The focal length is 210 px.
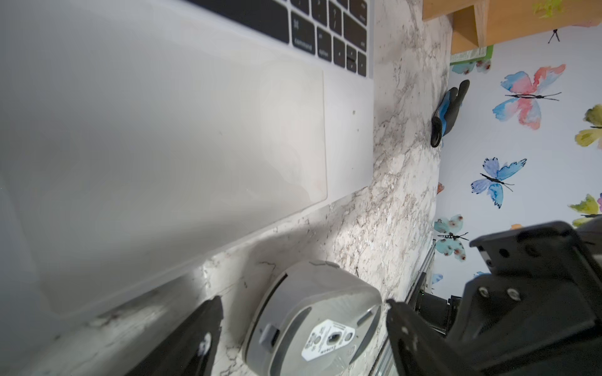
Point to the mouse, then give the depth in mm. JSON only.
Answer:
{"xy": [313, 319], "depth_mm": 107}

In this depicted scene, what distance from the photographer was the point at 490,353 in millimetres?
111

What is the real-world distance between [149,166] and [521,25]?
0.80 m

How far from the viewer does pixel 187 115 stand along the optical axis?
8.2cm

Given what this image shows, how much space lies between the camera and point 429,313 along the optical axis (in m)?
0.48

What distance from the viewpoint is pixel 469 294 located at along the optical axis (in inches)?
6.09

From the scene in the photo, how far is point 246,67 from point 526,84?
80.6cm

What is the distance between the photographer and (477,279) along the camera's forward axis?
0.16m

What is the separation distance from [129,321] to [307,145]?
0.385 ft

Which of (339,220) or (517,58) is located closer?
(339,220)

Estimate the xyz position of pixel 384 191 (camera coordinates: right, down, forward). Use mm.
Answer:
(110, 0, 288)

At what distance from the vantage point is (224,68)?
9.1 centimetres

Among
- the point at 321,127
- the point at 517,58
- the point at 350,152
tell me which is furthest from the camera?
the point at 517,58

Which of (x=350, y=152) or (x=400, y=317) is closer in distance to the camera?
(x=400, y=317)

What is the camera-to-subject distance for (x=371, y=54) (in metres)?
0.20

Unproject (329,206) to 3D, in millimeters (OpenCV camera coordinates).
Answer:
(22, 12, 183)

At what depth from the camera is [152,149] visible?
0.07 m

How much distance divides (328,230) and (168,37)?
0.15 meters
